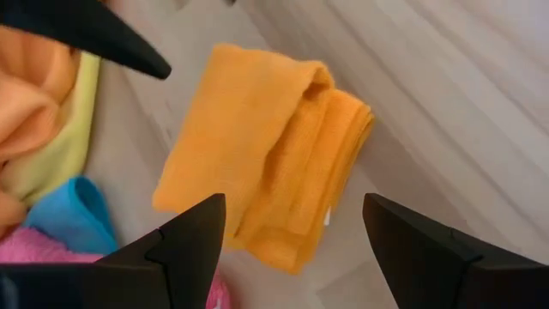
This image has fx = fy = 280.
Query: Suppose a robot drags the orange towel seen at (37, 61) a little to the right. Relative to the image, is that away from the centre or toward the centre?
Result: toward the centre
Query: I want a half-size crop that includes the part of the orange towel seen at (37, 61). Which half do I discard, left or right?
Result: right
